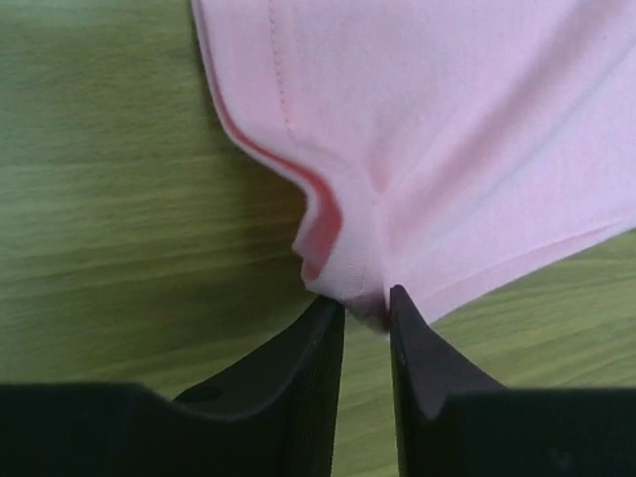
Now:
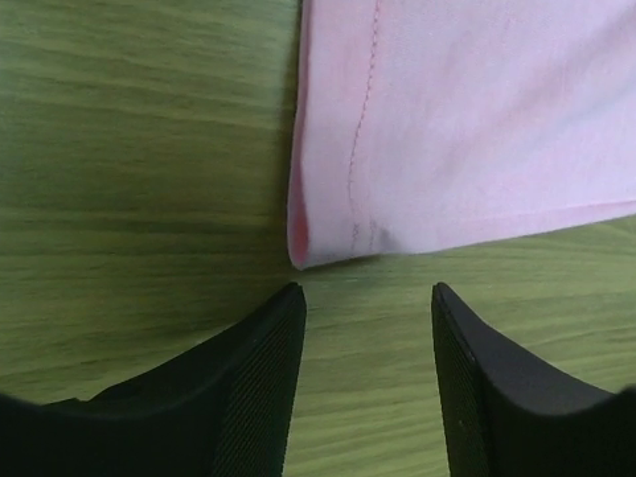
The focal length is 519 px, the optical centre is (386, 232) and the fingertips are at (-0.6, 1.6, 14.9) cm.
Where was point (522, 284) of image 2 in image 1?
[517, 335]
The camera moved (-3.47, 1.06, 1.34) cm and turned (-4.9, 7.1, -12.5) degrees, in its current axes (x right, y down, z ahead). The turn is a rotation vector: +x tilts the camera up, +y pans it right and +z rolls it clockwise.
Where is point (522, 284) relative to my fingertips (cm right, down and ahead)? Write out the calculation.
Same point in image 1: (517, 335)
Lens distortion: small
Without the rotation = (517, 335) rotated by (4.9, -7.1, 12.5) degrees = (430, 306)
Parallax in x = 430 - 522 = -92 px
Pixels from centre = 430 - 386 = 44 px
Depth = (focal length × move right - pixels from centre × move ahead) / parallax = (519 × (-3.47) - 44 × 1.34) / (-92) = (-1800.93 - 58.96) / (-92) = -1859.89 / (-92) = 20.2 cm
Right of the camera = (x - centre x) × depth / focal length = (522 - 386) × 20.2 / 519 = 5.3 cm
Down from the camera = (y - centre y) × depth / focal length = (284 - 232) × 20.2 / 519 = 2.0 cm
Offset = (right, down, depth) - fingertips = (5.3, 2.0, 20.2) - (-0.6, 1.6, 14.9) = (5.9, 0.4, 5.3) cm
Between the fingers? no
